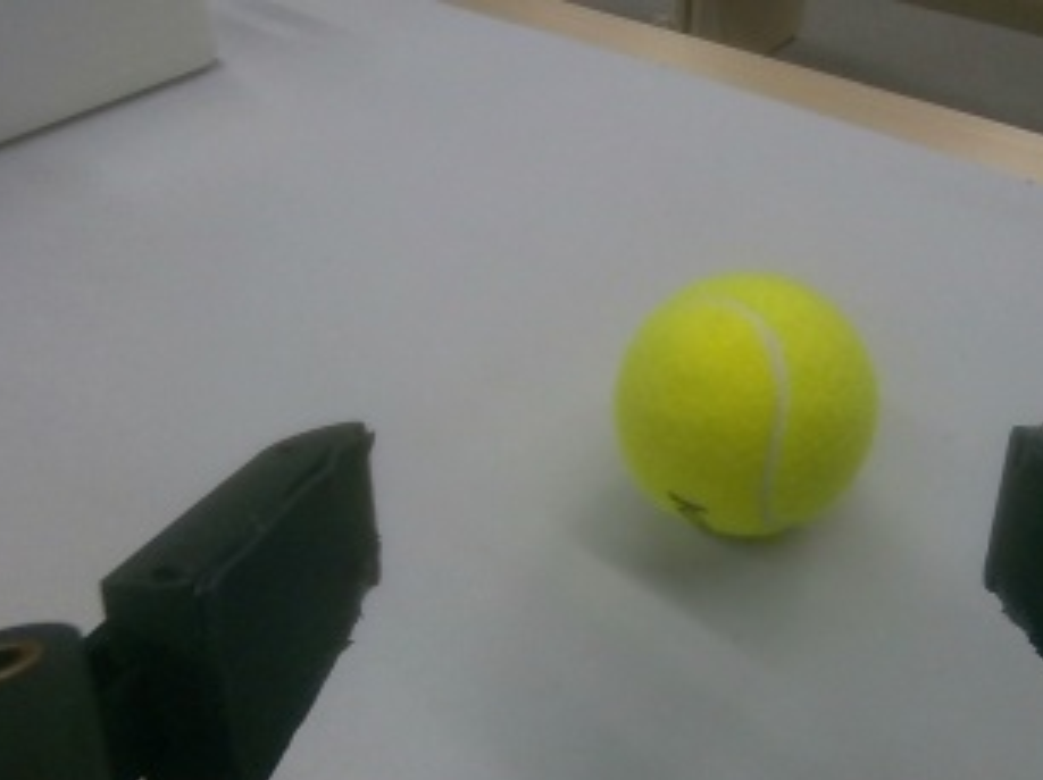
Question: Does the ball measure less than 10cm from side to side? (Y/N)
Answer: Y.

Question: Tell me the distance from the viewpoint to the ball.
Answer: 16.7cm.

